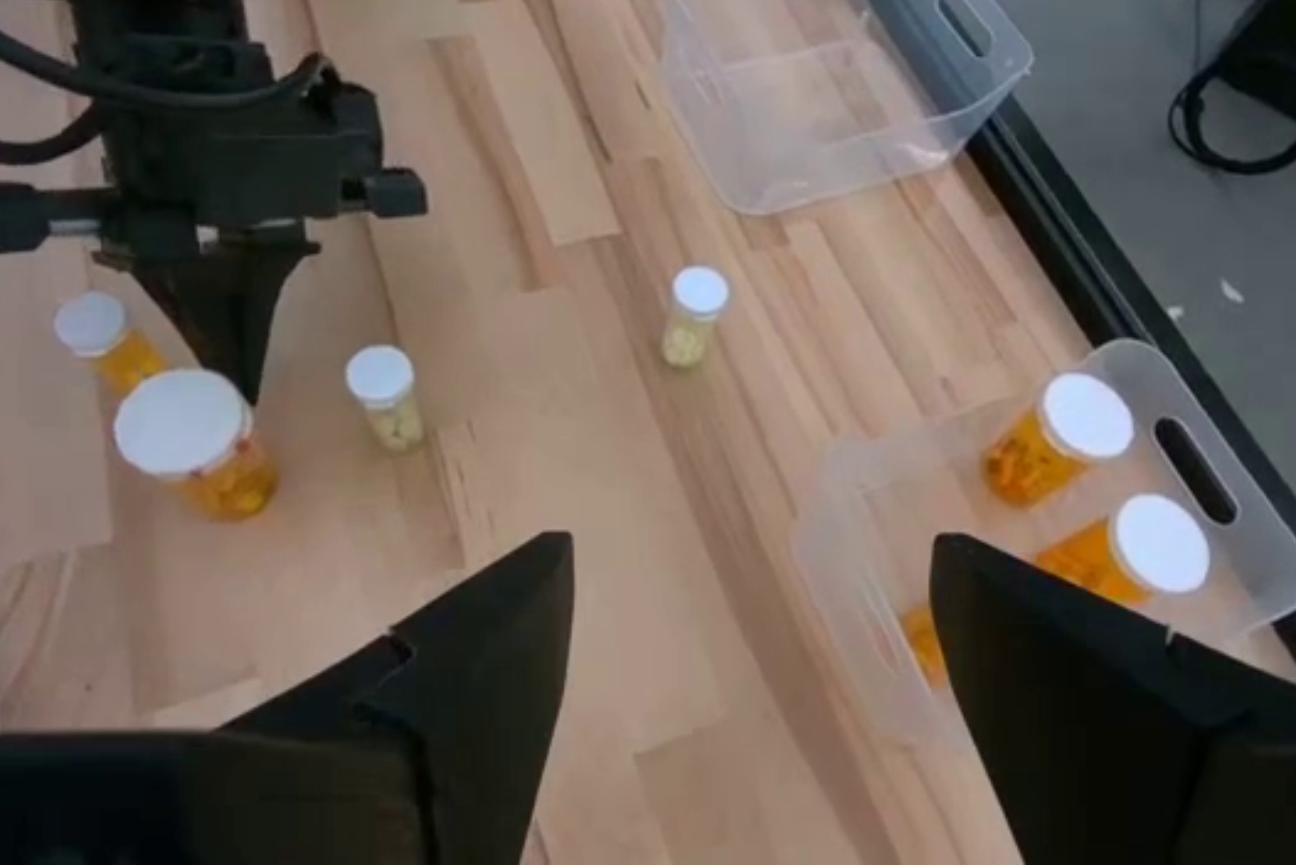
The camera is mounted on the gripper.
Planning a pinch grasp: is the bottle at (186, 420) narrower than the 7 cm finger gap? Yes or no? yes
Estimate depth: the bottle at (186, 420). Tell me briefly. About 30.9 cm from the camera.
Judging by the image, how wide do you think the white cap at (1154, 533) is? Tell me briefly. I'd say 4.5 cm.
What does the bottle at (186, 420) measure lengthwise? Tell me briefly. It comes to about 7.1 cm.
